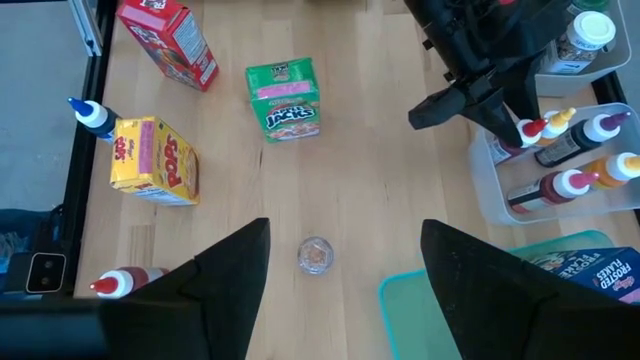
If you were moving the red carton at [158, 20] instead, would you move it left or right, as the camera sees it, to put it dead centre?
right
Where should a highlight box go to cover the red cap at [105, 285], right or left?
left
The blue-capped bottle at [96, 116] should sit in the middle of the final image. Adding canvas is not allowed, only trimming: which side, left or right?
right
